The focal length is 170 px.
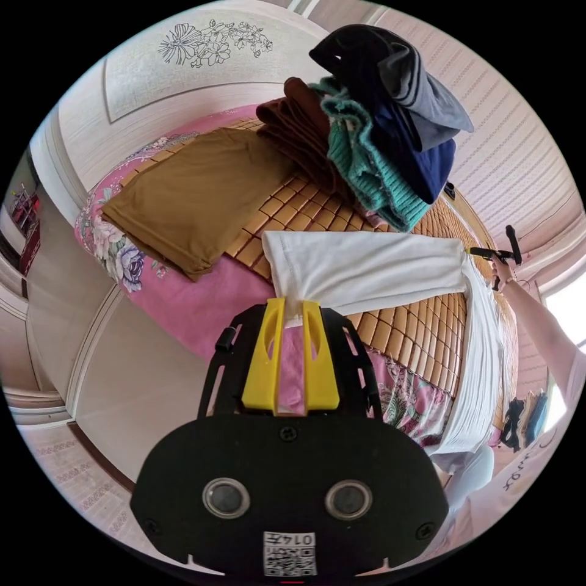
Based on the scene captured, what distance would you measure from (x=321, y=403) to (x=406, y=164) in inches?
10.16

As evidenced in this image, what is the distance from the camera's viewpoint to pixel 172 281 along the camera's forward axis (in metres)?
0.17

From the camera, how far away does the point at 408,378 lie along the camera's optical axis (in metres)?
0.20

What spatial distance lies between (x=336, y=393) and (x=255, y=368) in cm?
3.7

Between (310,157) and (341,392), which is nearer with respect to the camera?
(341,392)

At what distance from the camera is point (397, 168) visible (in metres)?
0.16

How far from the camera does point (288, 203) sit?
0.793 ft

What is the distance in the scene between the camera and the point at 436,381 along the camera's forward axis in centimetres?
21.3

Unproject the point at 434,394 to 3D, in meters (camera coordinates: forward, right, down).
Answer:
(0.209, 0.238, 0.164)

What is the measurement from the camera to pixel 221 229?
0.612 feet

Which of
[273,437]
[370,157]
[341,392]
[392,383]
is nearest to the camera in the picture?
[273,437]

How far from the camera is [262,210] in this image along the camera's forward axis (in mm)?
223

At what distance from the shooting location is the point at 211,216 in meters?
0.18

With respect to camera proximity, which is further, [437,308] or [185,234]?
[437,308]

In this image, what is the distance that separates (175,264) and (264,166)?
216mm

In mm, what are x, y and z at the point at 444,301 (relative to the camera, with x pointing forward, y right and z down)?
(277, 310, 5)

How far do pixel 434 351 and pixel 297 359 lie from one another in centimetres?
24.8

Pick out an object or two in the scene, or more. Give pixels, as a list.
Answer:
- white shirt (366, 268)
